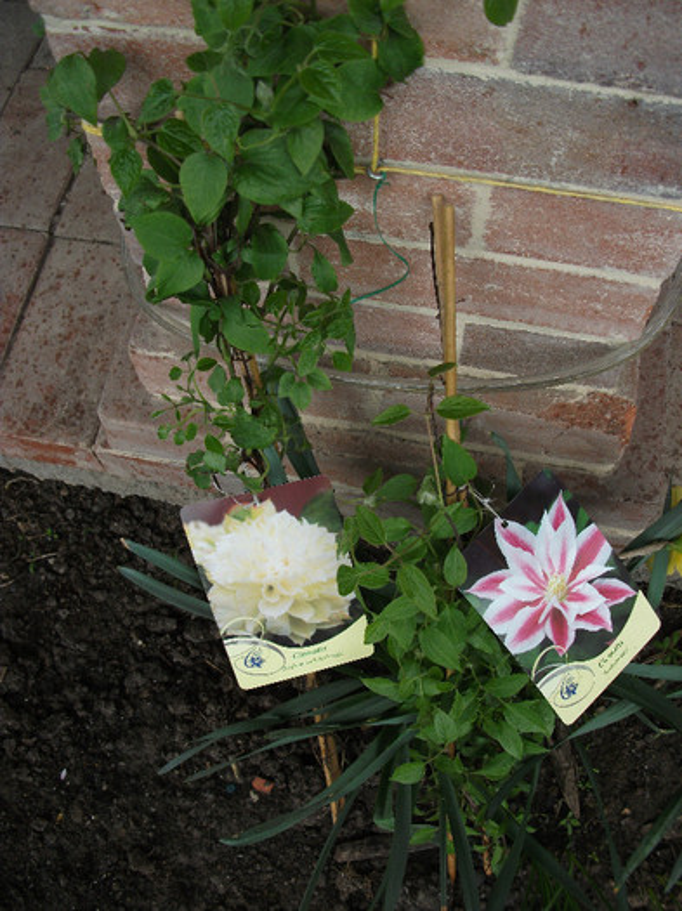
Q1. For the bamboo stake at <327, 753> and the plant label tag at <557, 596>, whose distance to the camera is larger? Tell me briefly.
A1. The bamboo stake, by depth.

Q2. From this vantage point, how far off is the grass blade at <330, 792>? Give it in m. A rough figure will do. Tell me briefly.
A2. I'd estimate 0.90 m.

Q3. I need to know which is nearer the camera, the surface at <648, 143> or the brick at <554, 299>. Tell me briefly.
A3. The surface at <648, 143> is closer.

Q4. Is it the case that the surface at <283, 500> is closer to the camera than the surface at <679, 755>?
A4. Yes.

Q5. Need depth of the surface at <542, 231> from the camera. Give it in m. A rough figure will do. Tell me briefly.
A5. That's 0.83 m.

